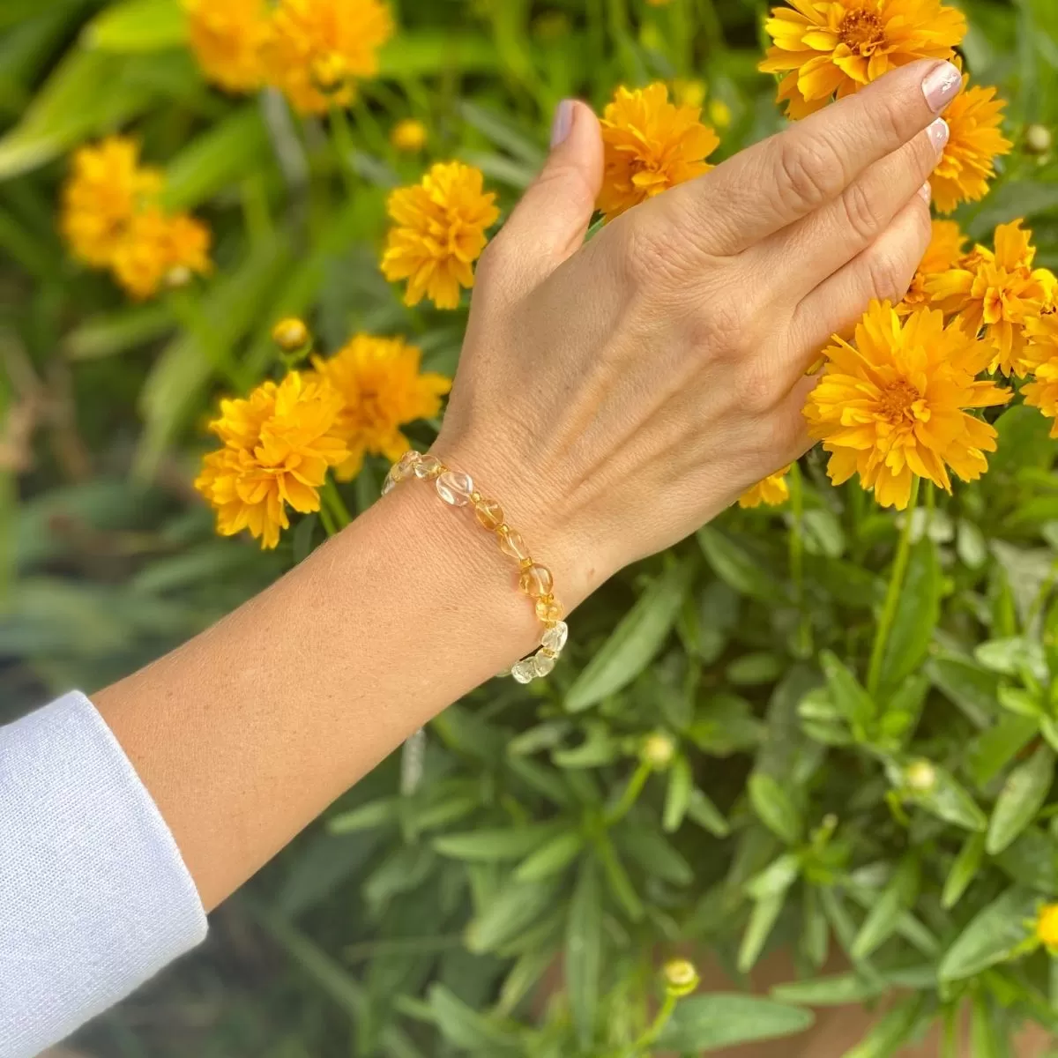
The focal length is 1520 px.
Query: Is the yellow flower seen at [904, 403] small enough across to fit a 0.02 m opening? Return a boolean.
Result: false
Query: What's the actual width across the green stem seen at [892, 593]? Reply in plain English.
Result: Something like 0.003 m.
Query: longest dimension the citrine bracelet seen at [507, 543]
Reply in plain English.
Result: 0.060 m or so.
